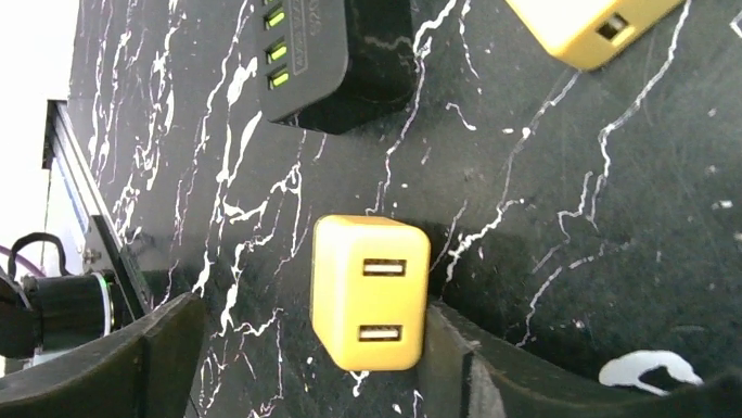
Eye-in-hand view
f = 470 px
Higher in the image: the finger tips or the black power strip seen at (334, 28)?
The black power strip seen at (334, 28)

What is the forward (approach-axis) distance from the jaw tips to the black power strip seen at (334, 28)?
59 mm

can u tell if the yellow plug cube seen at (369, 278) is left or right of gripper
Right

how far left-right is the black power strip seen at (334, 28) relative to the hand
Right: 10 mm

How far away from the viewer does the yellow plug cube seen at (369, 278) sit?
129 mm

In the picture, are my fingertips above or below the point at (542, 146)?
Below

